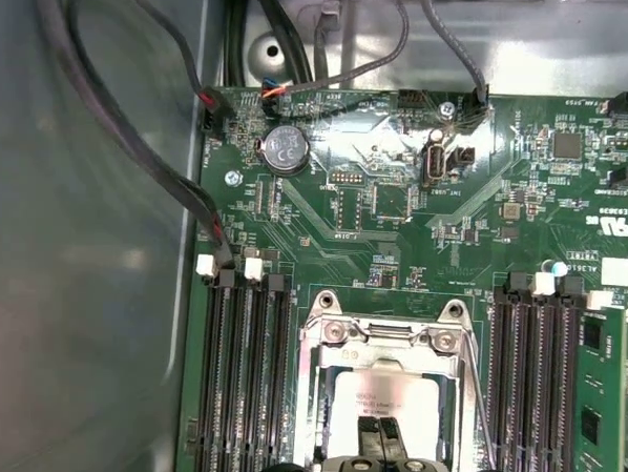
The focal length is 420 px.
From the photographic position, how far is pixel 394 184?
0.18m

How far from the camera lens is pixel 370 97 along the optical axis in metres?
0.19

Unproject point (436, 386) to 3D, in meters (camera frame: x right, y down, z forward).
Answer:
(0.050, 0.061, 0.168)

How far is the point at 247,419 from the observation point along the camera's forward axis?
18.2 cm

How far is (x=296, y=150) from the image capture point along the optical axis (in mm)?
185

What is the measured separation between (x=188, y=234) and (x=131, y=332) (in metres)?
0.05

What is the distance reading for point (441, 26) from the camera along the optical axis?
12.8cm

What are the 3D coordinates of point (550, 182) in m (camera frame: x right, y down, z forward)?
(0.102, -0.023, 0.177)

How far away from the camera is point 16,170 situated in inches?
3.80

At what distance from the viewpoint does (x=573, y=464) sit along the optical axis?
0.16 metres

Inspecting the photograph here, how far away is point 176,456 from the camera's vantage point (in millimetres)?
188

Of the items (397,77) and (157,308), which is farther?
(397,77)

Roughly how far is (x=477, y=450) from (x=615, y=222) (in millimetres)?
112

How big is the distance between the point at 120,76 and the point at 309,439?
0.517ft

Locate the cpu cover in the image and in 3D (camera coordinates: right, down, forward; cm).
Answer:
(390, 336), at (3.2, 4.2, 17.4)

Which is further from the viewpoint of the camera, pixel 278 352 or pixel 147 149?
pixel 278 352

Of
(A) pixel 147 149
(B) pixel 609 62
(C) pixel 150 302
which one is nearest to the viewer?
(A) pixel 147 149

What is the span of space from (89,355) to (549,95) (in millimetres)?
217
